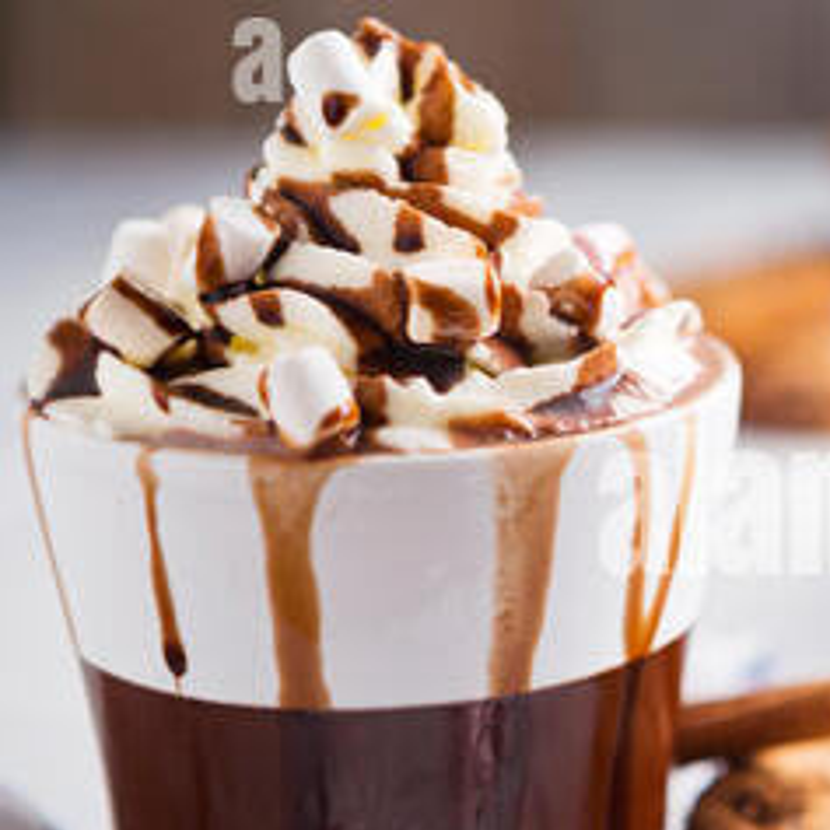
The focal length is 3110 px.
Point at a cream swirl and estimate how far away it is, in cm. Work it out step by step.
Position in the image: (372, 288)
Endpoints: (57, 323), (695, 309)
Span in pixels = sqrt((695 - 57)^2 + (323 - 309)^2) = 638 px
Real span ≈ 7.6 cm
Depth = focal length * real span / span in pixels = 3110 * 7.6 / 638 = 37.0 cm
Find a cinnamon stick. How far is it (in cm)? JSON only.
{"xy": [779, 716], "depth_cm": 41.7}
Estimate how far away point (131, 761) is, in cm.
38.1
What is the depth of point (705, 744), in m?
0.42
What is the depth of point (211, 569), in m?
0.36
